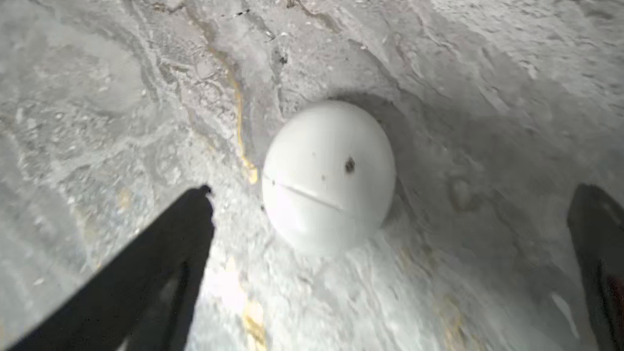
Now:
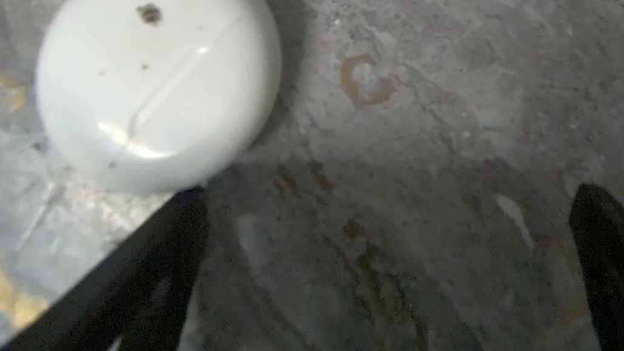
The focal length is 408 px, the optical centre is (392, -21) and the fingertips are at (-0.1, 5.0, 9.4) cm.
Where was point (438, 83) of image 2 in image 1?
[512, 202]
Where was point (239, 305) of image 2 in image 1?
[374, 337]
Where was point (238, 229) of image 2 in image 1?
[375, 284]
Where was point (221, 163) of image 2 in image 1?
[365, 235]
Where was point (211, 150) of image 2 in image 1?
[359, 228]
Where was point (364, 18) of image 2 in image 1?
[463, 149]
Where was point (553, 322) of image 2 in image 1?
out of view
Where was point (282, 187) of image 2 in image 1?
[405, 260]
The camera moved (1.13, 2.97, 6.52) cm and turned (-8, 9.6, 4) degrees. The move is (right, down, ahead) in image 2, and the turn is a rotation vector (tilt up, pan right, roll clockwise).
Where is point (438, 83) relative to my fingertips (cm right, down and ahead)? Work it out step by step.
Same point in image 1: (512, 202)
Lens distortion: small, but non-square pixels can throw off triangulation
Estimated depth ≈ 10.9 cm
Right of the camera ≈ 1.2 cm
Down from the camera ≈ 2.6 cm
From the fingertips = (right, down, depth) − fingertips = (1.2, 2.6, 10.9) − (-0.1, 5.0, 9.4) = (1.3, -2.4, 1.5) cm
Between the fingers? no
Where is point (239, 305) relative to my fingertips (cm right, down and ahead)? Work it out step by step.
Same point in image 1: (374, 337)
Lens distortion: small
Without the rotation = (374, 337) rotated by (8, -9.6, -4) degrees = (331, 254)
Disparity in x = 331 − 239 = 92 px
Pixels from centre = 331 − 392 = -61 px
Depth = (focal length × move right − pixels from centre × move ahead) / disparity = (408 × 1.13 − (-61) × 6.52) / 92 = (461.04 − (-397.72)) / 92 = 858.76 / 92 = 9.3 cm
Right of the camera ≈ -3.5 cm
Down from the camera ≈ 7.0 cm
From the fingertips = (right, down, depth) − fingertips = (-3.5, 7.0, 9.3) − (-0.1, 5.0, 9.4) = (-3.4, 2.0, -0.1) cm
Between the fingers? maybe
